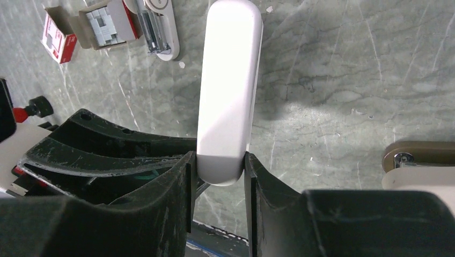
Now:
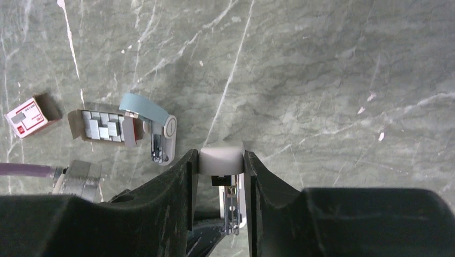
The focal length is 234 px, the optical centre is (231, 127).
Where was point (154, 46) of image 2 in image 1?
out of view
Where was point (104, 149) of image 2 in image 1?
[119, 58]
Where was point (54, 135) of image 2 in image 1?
[82, 56]
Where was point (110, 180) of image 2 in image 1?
[134, 96]
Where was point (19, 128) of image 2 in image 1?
[54, 52]
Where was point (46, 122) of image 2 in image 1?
[64, 37]
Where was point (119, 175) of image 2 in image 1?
[139, 88]
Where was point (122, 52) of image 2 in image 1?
out of view
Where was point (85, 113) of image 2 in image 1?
[88, 15]
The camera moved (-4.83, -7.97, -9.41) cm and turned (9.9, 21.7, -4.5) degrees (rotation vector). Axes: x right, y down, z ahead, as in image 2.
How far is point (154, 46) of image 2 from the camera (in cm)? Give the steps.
Same point in image 1: out of view, so can't triangulate
Depth ≈ 24.8 cm
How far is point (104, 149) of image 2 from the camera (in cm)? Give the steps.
Same point in image 1: (119, 58)
Lens distortion: small
Corrected for the turn = (119, 58) rotated by (-9.9, -21.7, 4.5) degrees = (-6, 72)
Disparity in x = -6 - 104 = -110 px
Pixels from centre = -6 - 231 = -237 px
Depth = (focal length × move right - pixels from centre × move ahead) / disparity = (234 × (-4.83) - (-237) × (-9.41)) / (-110) = (-1130.22 - 2230.17) / (-110) = -3360.39 / (-110) = 30.5 cm
